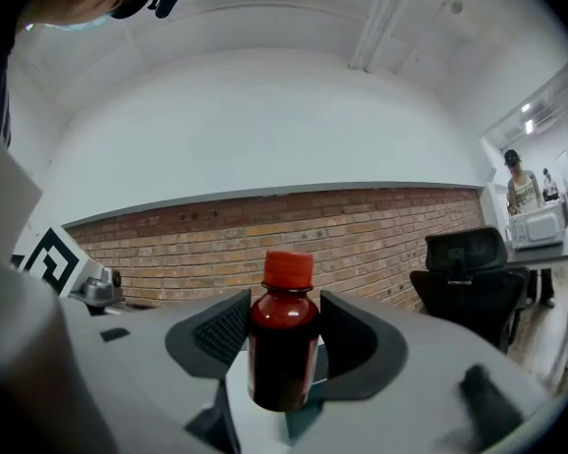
Query: Judge whether the small bottle @ (283, 352) lies more than 7 inches away from the camera.
(A) No (B) Yes
Result: (A) No
Query: hey which is further back, pixel (215, 93) or pixel (269, 304)
(A) pixel (215, 93) (B) pixel (269, 304)
Result: (A) pixel (215, 93)
Query: From this vantage point, how far off is pixel (339, 215)?
(A) 9.0 inches (B) 13.7 inches (C) 31.8 inches (D) 20.9 inches
Result: (C) 31.8 inches
Query: how far away is the small bottle @ (283, 352) from pixel (215, 93)
(A) 50.7 inches (B) 14.5 inches (C) 94.9 inches (D) 27.1 inches
Result: (A) 50.7 inches
